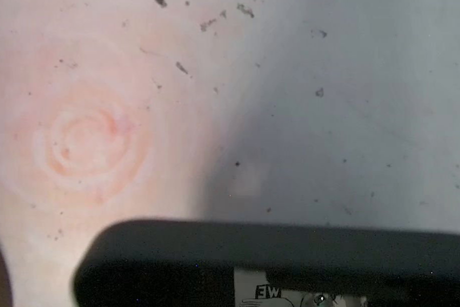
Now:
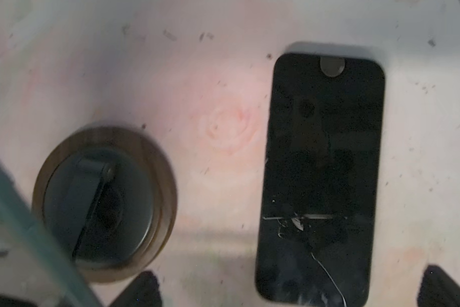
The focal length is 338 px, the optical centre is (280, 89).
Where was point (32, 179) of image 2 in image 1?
out of view
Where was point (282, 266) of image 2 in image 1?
out of view
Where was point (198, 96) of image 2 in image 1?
[23, 91]
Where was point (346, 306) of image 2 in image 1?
out of view
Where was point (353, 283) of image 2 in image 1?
out of view
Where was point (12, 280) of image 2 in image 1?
out of view
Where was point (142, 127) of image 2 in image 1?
out of view
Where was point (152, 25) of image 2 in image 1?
out of view
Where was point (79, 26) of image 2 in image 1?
out of view
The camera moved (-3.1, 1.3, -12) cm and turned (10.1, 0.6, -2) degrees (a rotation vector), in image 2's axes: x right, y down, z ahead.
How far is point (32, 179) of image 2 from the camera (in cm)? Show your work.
Match in image 1: out of view, so can't triangulate
Depth by eye ≈ 23.0 cm
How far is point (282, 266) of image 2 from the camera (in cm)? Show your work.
Match in image 1: out of view, so can't triangulate
Depth by eye ≈ 21.4 cm
